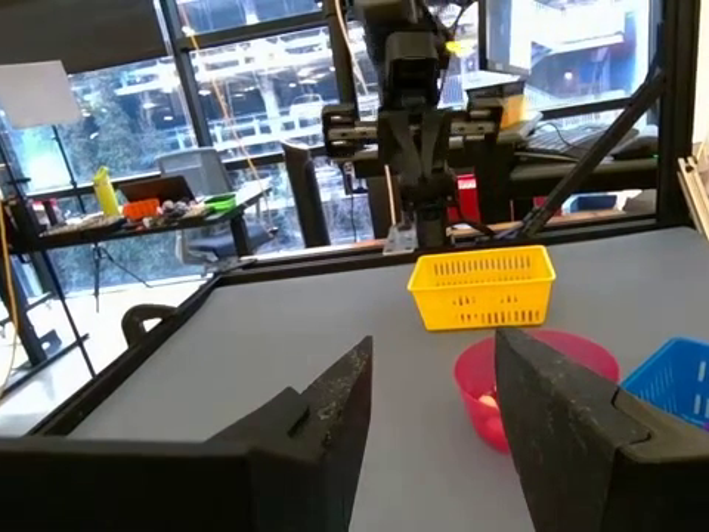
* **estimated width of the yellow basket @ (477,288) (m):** 0.144
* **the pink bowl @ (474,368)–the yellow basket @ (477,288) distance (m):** 0.121
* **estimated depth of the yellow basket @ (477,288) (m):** 0.504
